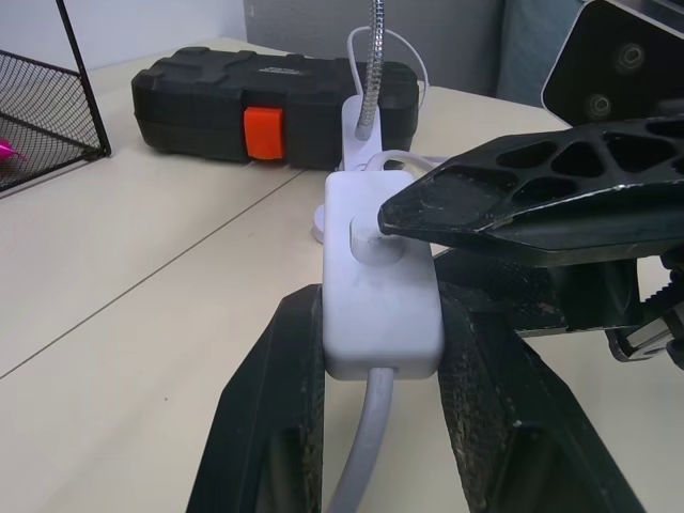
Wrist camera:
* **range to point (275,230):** 295 mm.
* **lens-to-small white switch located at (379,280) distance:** 85 mm.
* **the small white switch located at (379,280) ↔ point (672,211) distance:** 52 mm.
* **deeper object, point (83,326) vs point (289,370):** Point (83,326).
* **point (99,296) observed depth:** 237 mm.
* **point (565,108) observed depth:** 130 mm.
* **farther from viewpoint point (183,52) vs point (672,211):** Point (183,52).
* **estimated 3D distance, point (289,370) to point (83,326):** 200 mm.
